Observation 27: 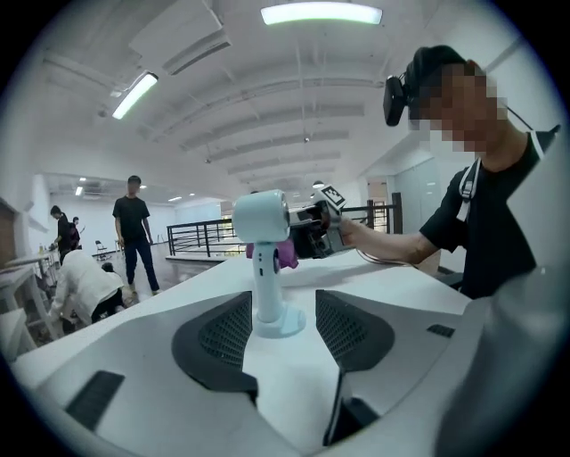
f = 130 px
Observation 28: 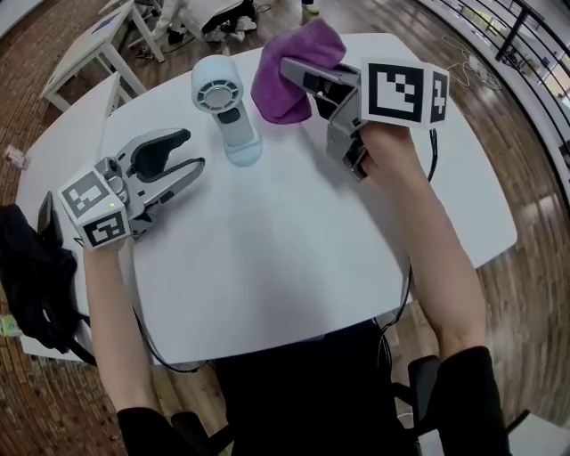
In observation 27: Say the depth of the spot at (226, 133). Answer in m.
3.00m or so.

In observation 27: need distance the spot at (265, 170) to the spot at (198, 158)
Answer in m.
Approximately 2.61m.

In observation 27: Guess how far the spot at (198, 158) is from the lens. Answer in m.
About 3.99m.

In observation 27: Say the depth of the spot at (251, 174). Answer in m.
5.68m or so.

